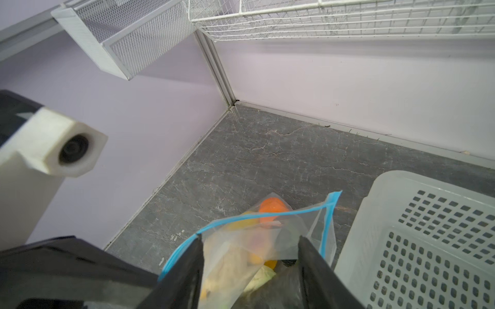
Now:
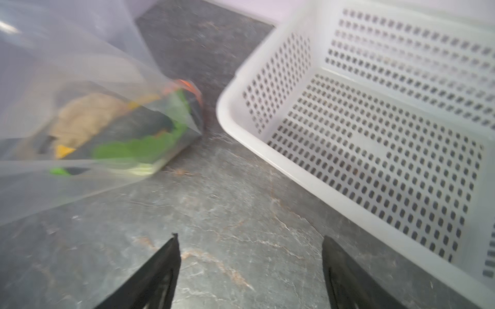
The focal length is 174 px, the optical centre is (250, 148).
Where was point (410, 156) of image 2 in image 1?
out of view
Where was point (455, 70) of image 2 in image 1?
out of view
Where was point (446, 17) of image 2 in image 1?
out of view
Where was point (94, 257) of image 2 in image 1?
out of view
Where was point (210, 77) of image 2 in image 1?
[288, 184]
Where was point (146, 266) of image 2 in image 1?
on the gripper
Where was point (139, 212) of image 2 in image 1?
out of view
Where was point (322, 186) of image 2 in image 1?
out of view
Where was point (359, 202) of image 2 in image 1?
out of view
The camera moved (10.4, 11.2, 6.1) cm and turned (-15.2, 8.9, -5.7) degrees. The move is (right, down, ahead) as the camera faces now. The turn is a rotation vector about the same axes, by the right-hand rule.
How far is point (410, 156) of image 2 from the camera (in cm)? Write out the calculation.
Match in image 1: out of view, so can't triangulate
Depth by eye: about 24.4 cm
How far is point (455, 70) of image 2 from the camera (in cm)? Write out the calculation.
Match in image 1: out of view, so can't triangulate
Depth by eye: about 22.6 cm
